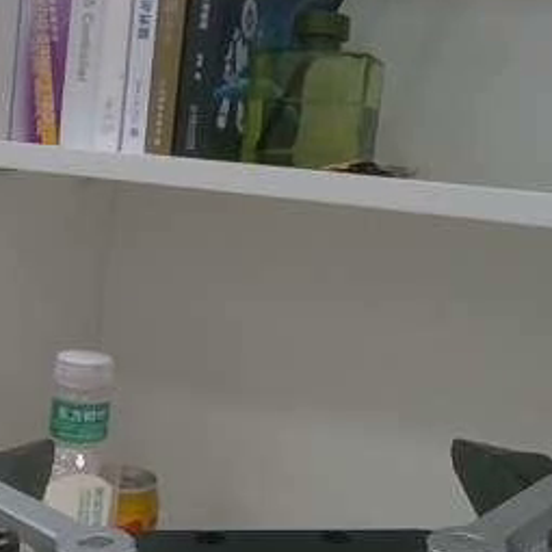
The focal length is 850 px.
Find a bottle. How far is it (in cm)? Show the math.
Pixel: (317, 92)
Opposite edges: (250, 83), (379, 95)
Apparent size = sqrt((379 - 250)^2 + (95 - 83)^2) = 130 px
Real size: about 9.4 cm
Distance = focal length * real size / apparent size = 850 * 9.4 / 130 = 61.5 cm
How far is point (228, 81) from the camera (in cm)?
59.6
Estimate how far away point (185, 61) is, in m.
0.58
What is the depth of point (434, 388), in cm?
71.5
